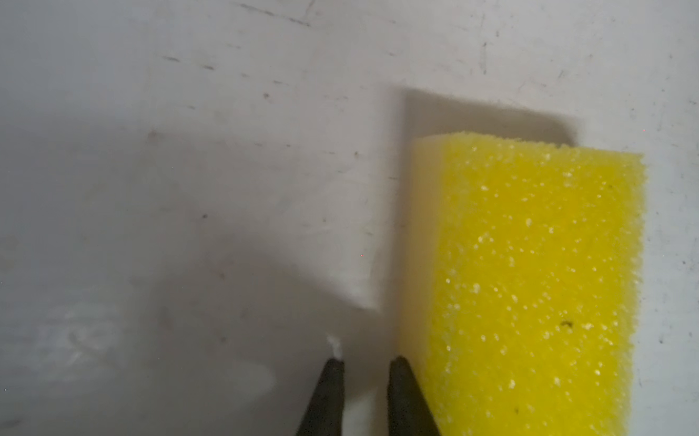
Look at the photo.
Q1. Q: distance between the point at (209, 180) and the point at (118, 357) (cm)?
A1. 4.2

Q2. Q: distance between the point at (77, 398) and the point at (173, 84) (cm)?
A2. 6.8

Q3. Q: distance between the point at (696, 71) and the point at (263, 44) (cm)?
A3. 17.1

